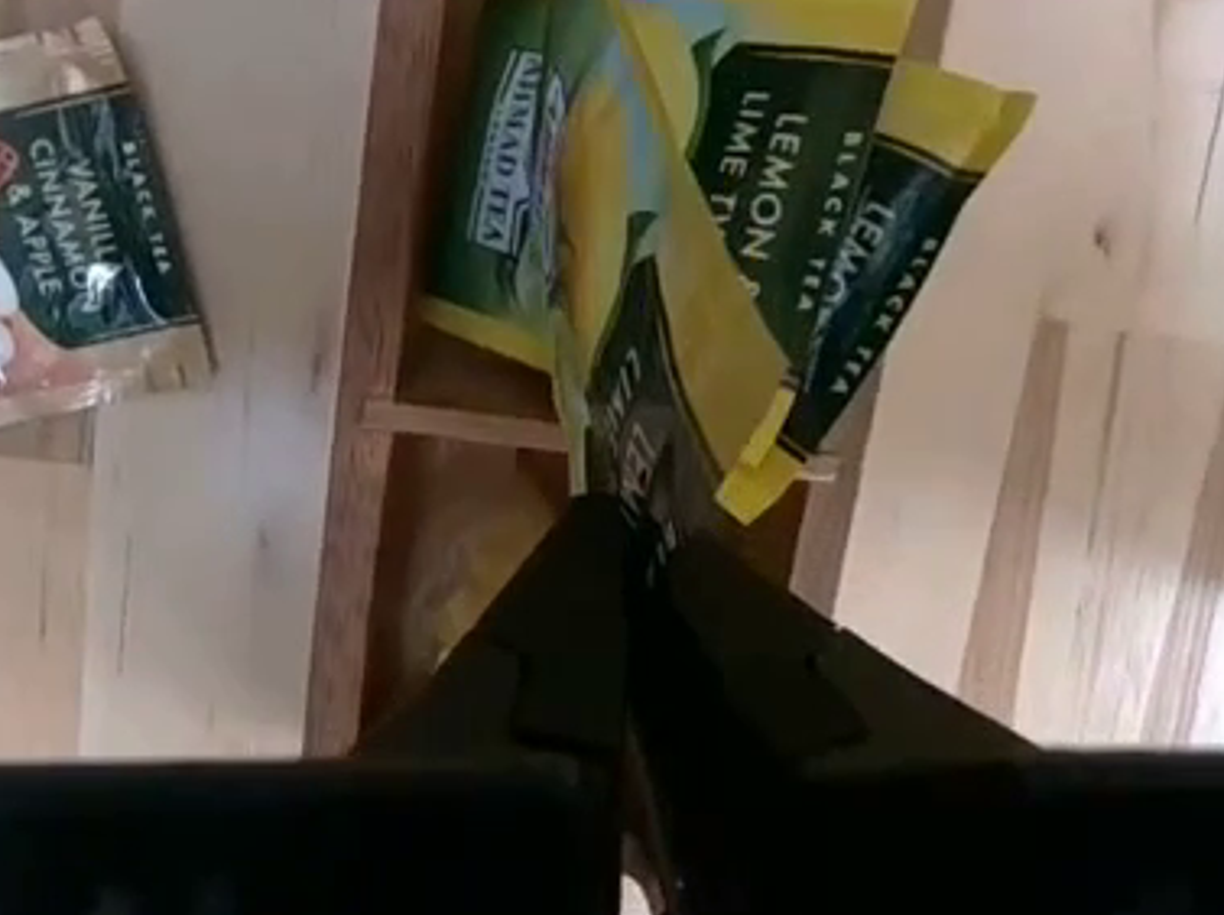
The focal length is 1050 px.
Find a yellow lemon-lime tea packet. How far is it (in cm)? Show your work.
Location: (952, 121)
Edges: (814, 452), (968, 80)
Size in pixels = √((968 − 814)² + (452 − 80)²) = 403 px
True size ≈ 5.2 cm
Distance = focal length × true size / size in pixels = 1050 × 5.2 / 403 = 13.5 cm
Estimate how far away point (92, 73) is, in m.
0.182
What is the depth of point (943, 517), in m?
0.213
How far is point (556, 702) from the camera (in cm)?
6.3
